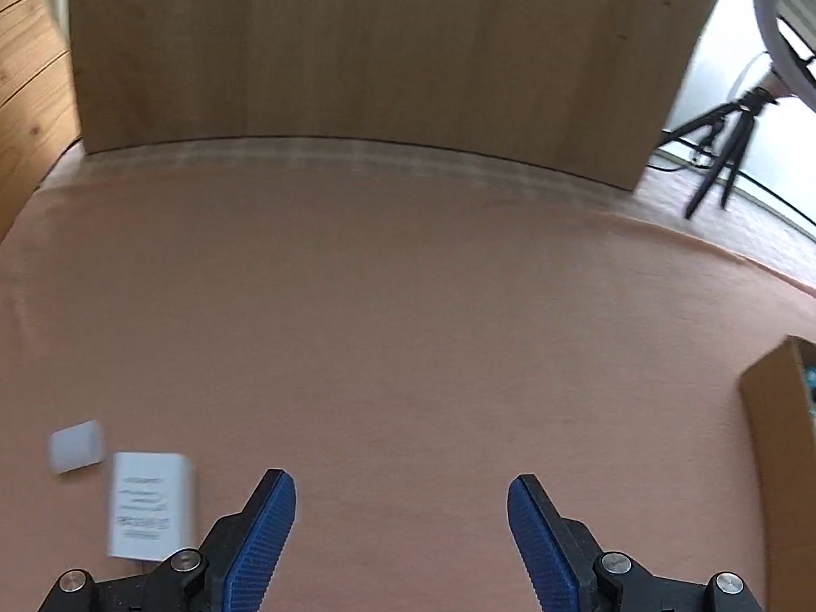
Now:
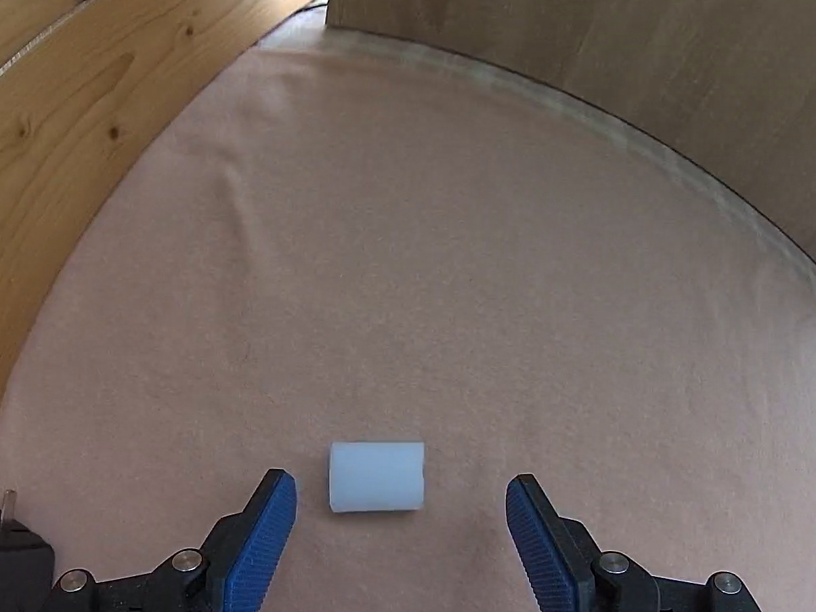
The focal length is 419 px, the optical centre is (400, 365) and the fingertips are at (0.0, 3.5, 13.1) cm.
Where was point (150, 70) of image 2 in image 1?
out of view
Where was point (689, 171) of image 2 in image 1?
[380, 150]
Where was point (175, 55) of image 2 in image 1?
out of view
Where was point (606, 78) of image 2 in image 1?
[279, 110]
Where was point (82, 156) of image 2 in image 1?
out of view
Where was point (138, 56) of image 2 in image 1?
out of view
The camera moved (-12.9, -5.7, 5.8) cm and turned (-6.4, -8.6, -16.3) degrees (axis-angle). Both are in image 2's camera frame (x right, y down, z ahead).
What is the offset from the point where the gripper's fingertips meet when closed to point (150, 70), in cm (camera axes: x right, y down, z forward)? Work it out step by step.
Same point in image 1: out of view, so can't triangulate
Depth ≈ 15.0 cm
Right of the camera ≈ -13.2 cm
Down from the camera ≈ -15.6 cm
From the fingertips = (right, down, depth) − fingertips = (-13.2, -15.6, 15.0) − (0.0, 3.5, 13.1) = (-13.2, -19.1, 1.9) cm
Between the fingers? no
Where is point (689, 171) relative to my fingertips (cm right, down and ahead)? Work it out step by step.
Same point in image 1: (380, 150)
Lens distortion: too large to triangulate
Depth ≈ 20.5 cm
Right of the camera ≈ 19.1 cm
Down from the camera ≈ -12.8 cm
From the fingertips = (right, down, depth) − fingertips = (19.1, -12.8, 20.5) − (0.0, 3.5, 13.1) = (19.1, -16.3, 7.4) cm
Between the fingers? no
